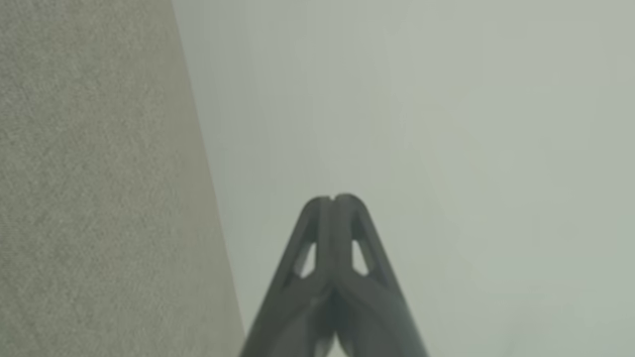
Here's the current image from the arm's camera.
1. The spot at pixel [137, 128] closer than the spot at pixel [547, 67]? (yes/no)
yes
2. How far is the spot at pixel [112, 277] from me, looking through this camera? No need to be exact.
27cm or so.
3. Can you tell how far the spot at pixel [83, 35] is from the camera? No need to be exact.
I'd say 24cm.
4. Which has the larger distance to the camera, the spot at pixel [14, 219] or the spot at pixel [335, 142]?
I think the spot at pixel [335, 142].
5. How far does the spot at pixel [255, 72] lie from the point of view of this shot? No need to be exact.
Depth: 63cm.
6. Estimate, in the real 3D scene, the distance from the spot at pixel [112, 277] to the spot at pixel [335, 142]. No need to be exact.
Best guess: 41cm.
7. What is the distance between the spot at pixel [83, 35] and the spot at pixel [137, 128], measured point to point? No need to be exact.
That's roughly 7cm.
